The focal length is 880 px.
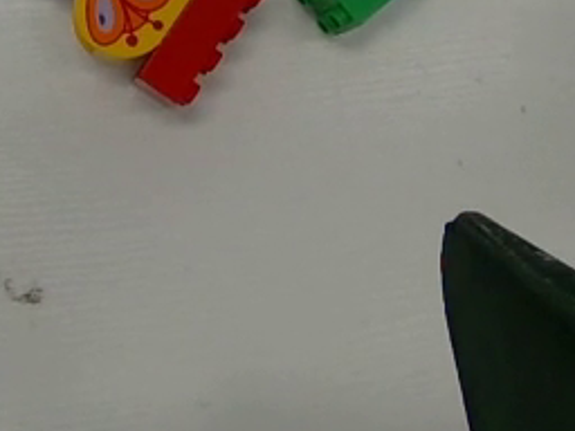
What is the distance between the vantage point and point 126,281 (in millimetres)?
367

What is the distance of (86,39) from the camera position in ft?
1.070

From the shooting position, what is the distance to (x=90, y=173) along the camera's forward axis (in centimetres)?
35.9

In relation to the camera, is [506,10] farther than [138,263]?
Yes

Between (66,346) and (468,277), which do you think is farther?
(66,346)

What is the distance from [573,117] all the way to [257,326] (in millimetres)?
175

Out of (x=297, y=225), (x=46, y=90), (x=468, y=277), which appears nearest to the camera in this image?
(x=468, y=277)

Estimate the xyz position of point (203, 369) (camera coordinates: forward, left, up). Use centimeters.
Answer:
(37.8, 3.6, -6.4)

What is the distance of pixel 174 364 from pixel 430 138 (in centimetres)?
14.9

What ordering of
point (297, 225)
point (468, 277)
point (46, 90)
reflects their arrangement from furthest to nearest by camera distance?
point (297, 225) → point (46, 90) → point (468, 277)

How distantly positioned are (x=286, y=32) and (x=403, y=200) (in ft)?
0.297

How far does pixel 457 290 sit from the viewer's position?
14.2 centimetres

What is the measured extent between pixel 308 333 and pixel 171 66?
0.132 meters

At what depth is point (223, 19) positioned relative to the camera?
1.111 feet

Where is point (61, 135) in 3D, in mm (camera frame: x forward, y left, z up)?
(355, 93, 33)

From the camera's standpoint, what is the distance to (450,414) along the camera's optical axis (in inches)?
16.05

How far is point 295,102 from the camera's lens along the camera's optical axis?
0.379 m

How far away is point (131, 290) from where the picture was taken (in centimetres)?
36.8

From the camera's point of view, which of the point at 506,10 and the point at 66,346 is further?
the point at 506,10

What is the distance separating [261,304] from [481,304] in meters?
0.256

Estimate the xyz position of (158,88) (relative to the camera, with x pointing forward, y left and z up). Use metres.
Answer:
(0.335, 0.050, 0.049)

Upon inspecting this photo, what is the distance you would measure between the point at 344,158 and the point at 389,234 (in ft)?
0.129

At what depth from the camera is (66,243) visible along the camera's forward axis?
0.359 metres
